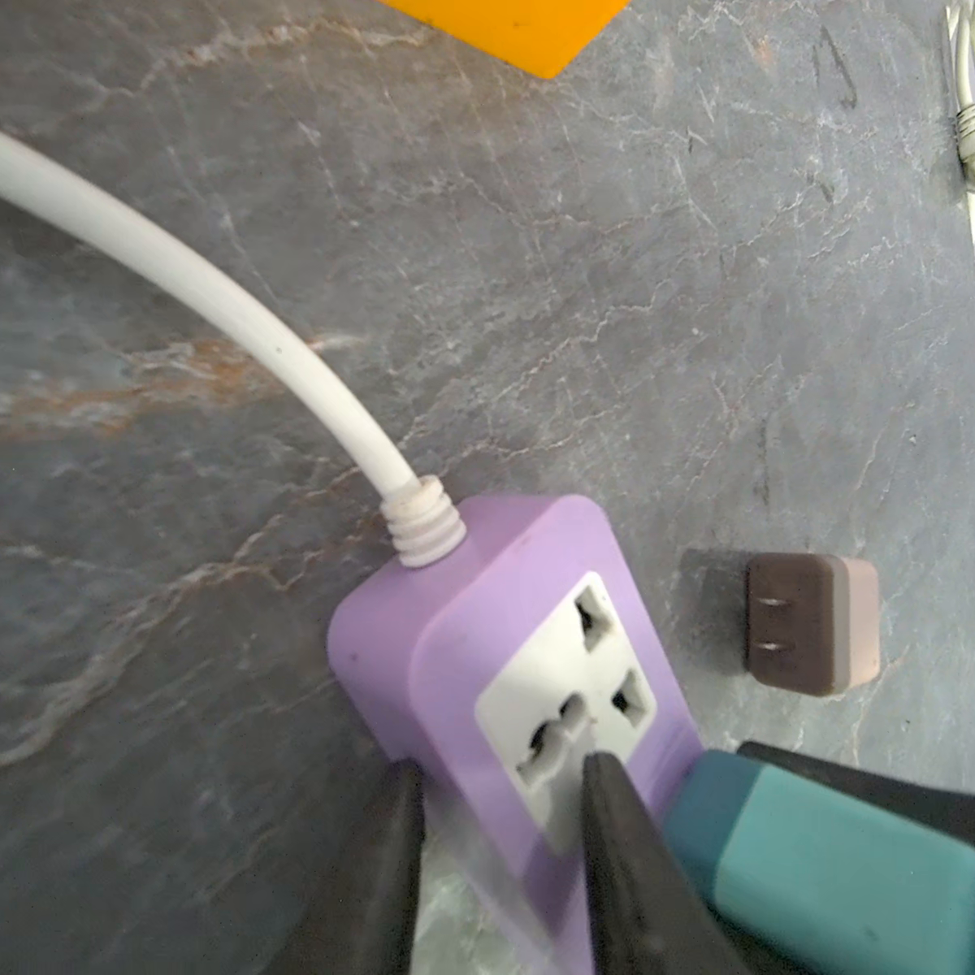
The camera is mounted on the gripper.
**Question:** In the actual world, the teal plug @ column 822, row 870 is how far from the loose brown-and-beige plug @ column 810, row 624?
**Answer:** Roughly 9.8 centimeters.

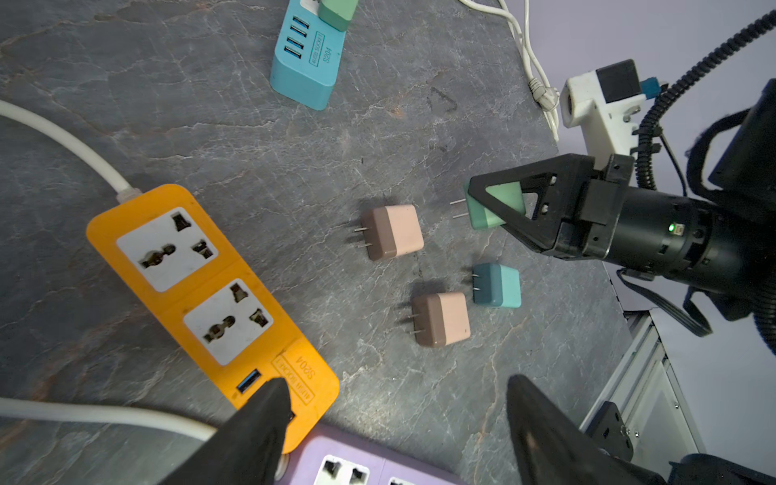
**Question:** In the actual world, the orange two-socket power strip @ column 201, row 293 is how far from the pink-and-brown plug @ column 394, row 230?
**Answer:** Roughly 13.7 centimeters.

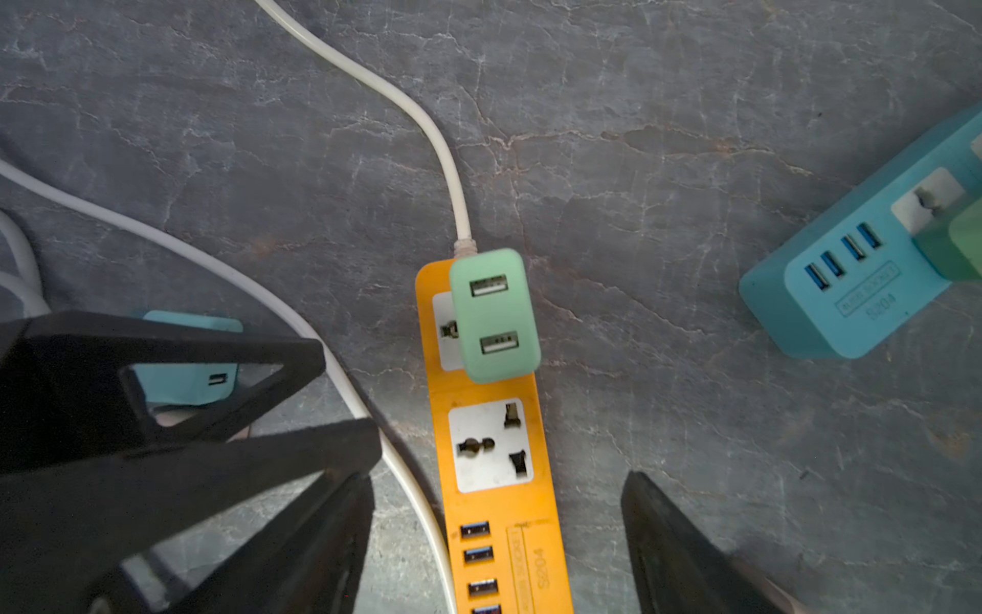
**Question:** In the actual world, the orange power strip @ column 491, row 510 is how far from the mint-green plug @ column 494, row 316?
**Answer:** Roughly 8.9 centimeters.

